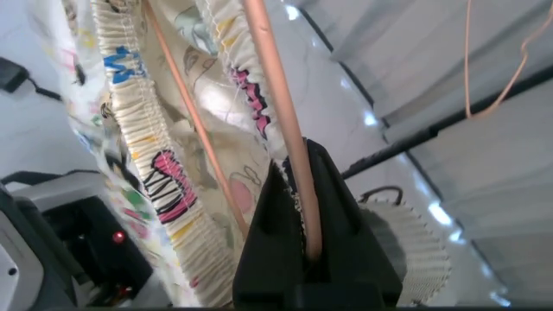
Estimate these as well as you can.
Let me know the depth of the spot at pixel (528, 145).
(A) 167.1 centimetres
(B) 113.8 centimetres
(B) 113.8 centimetres
Depth of the spot at pixel (422, 87) from the viewer?
(A) 134.1 centimetres
(B) 64.6 centimetres
(C) 31.1 centimetres
(D) 15.0 centimetres
(A) 134.1 centimetres
Camera-to-spot at pixel (106, 277) range?
(A) 75.9 centimetres
(B) 149.2 centimetres
(A) 75.9 centimetres
Tell me the distance from the camera to the spot at pixel (462, 283).
(A) 203.8 centimetres
(B) 142.6 centimetres
(B) 142.6 centimetres
